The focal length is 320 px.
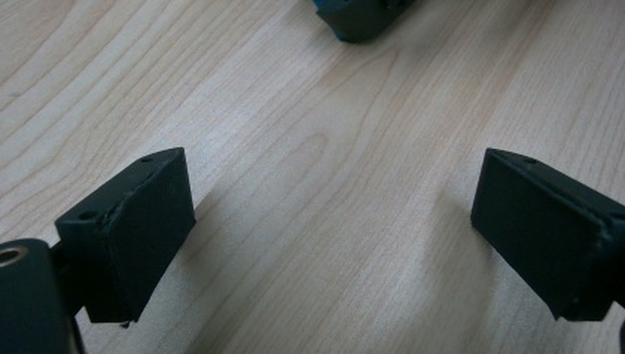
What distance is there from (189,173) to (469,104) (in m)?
0.099

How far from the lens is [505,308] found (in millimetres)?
89

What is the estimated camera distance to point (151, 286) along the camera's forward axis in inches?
2.47

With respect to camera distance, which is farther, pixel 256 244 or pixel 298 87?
pixel 298 87

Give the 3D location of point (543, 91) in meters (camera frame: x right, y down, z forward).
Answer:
(0.086, -0.032, 0.118)

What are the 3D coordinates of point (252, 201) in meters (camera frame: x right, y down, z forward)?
(-0.019, 0.008, 0.100)

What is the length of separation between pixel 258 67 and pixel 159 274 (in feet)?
0.269

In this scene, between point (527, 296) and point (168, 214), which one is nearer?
point (168, 214)

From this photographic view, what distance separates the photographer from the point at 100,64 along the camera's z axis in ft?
0.392

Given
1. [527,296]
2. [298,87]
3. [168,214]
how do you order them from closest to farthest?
[168,214] < [527,296] < [298,87]

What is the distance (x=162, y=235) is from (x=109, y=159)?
5.4 centimetres

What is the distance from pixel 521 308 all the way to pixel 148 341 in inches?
4.03

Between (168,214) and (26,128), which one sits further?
(26,128)

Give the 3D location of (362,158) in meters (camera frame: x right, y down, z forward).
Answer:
(0.016, -0.006, 0.106)

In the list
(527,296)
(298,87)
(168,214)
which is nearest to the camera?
(168,214)

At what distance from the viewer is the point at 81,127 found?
10.9cm

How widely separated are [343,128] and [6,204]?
0.108 meters

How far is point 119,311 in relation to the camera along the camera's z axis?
2.17 inches

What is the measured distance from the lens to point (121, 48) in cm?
12.2

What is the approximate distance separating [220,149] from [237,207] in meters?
0.021

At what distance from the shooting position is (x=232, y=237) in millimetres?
96

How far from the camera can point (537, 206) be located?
6.5cm

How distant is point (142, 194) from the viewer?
0.061m
